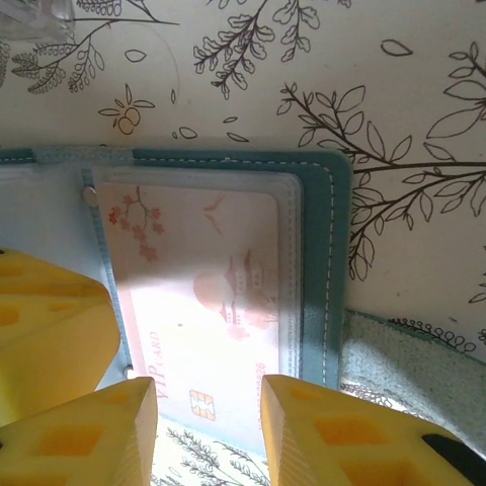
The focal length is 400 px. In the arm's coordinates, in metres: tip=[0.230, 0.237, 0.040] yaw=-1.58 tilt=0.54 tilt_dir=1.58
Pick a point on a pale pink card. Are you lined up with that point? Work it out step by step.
Pale pink card: at (212, 294)
Spot straight below the gripper: (250, 337)
Offset right in the picture ~ -0.012 m
Offset up in the picture ~ 0.012 m
Picture right, in the arm's axes = (cos(yaw), sin(yaw)) = (cos(-1.58), sin(-1.58)) = (-0.009, -1.000)
Picture up, in the arm's axes = (-sin(yaw), cos(yaw)) = (1.000, -0.009)
Move = offset right * picture right + offset up * picture up = -0.012 * (-0.009, -1.000) + 0.012 * (1.000, -0.009) = (0.012, 0.012) m
Target = tip + move = (0.230, 0.237) + (0.012, 0.012) = (0.242, 0.249) m
Length of the move = sqrt(0.012**2 + 0.012**2) = 0.017 m
Lined up (within 0.02 m)? 0.017 < 0.02, so yes
